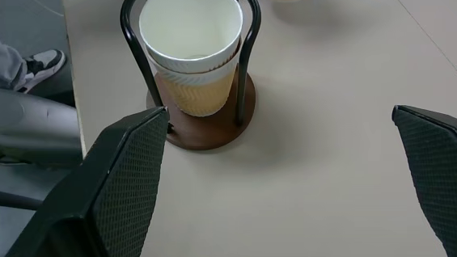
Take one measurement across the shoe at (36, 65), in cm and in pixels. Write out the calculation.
Actual size ≈ 9.5 cm
Edges: (30, 56), (45, 79)
Apparent size = √((45 - 30)² + (79 - 56)²) = 27 px
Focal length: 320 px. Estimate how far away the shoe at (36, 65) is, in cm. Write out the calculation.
Depth = focal length × actual size / apparent size = 320 × 9.5 / 27 = 112.6 cm
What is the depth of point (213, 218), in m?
0.261
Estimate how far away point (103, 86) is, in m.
0.319
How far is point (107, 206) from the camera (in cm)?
6.2
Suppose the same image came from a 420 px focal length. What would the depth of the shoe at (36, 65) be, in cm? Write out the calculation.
Depth = focal length × actual size / apparent size = 420 × 9.5 / 27 = 147.8 cm
